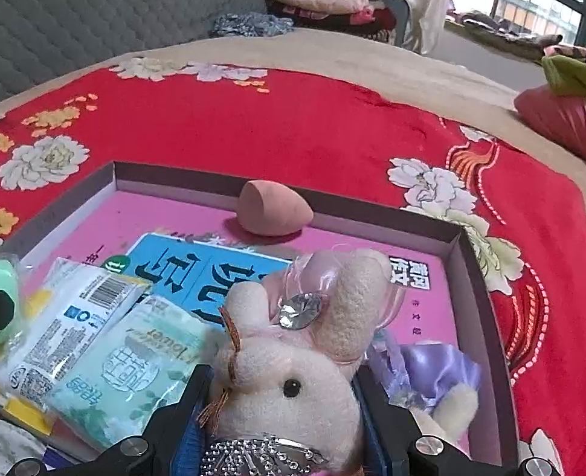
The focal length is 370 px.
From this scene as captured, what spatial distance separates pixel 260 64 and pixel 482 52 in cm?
230.7

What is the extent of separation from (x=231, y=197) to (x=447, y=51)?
2.673 m

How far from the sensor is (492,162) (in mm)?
464

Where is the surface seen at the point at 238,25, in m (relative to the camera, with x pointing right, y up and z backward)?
(-0.189, 0.769, -1.174)

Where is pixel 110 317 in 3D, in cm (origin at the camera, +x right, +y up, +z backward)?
(-9.5, -4.0, -17.5)

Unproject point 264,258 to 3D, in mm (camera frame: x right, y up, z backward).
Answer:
(-19, -14, -252)

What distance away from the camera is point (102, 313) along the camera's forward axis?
176mm

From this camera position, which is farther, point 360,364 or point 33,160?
point 33,160

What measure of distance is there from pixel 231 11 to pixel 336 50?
0.523 m

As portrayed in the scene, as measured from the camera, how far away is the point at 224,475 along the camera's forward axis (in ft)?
0.253

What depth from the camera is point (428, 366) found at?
0.150 metres

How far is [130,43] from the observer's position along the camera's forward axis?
814 millimetres

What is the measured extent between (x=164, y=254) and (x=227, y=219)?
0.203 ft

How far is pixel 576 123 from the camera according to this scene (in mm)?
694

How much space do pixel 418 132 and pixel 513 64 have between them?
8.220 feet

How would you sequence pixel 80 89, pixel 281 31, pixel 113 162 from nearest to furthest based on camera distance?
pixel 113 162
pixel 80 89
pixel 281 31

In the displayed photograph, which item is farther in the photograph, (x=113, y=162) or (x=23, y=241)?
(x=113, y=162)

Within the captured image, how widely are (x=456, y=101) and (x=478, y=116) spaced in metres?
0.092

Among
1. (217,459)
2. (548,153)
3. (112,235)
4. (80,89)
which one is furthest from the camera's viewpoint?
(548,153)

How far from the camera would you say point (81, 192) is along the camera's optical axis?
0.262 meters

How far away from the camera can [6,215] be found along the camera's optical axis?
242 millimetres

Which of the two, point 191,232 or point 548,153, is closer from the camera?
point 191,232

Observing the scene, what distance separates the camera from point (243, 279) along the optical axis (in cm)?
23.2
